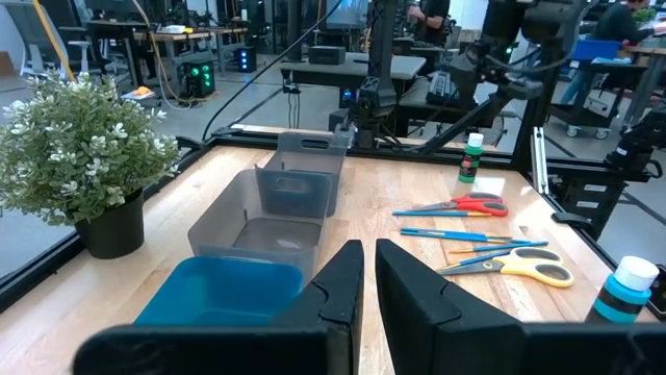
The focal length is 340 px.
axial distance tip to the white cap @ (x=637, y=272) = 0.170 m
the white cap @ (x=637, y=272) lateral side = right
